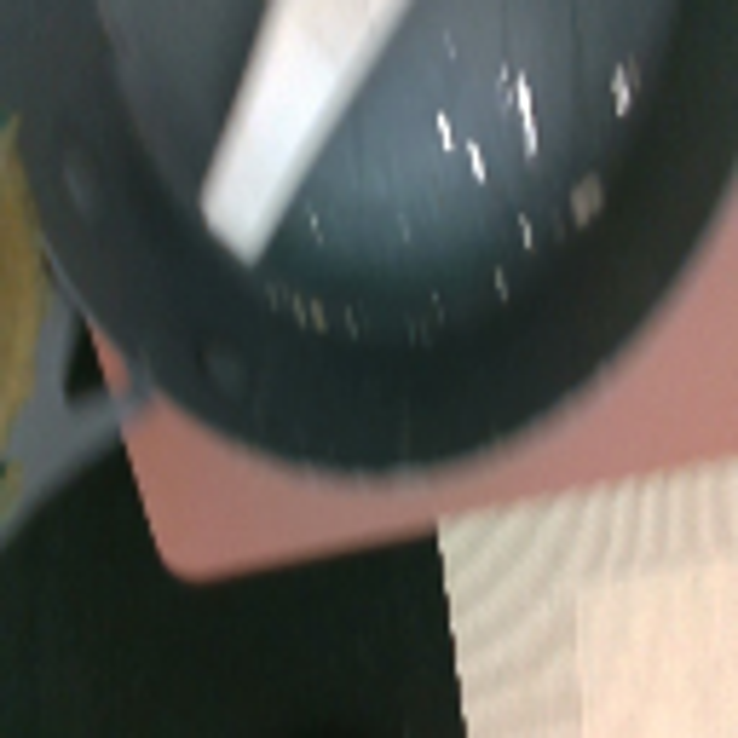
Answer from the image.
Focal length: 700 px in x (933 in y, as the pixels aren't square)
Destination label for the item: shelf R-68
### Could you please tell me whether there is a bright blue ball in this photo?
No, there isn't.

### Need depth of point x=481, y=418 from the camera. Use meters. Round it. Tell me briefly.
That's 0.16m.

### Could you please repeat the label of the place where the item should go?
Shelf R-68

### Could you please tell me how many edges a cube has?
Twelve edges

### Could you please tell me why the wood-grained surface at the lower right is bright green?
The wood-grained surface is actually a pale cream colour, not green.

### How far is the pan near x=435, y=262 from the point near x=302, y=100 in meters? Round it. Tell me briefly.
Somewhere around 0.05m.

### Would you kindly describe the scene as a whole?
A dark, rounded pan-like object with shiny highlights fills the upper part of the view, with a pale, flat strip reaching across it. Beneath it is a pinkish flat surface with a rounded corner. Pale wood grain shows at the lower right, and a very dark area lies at the lower left.

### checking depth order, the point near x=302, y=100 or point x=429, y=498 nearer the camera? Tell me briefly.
I'd say the point near x=302, y=100.

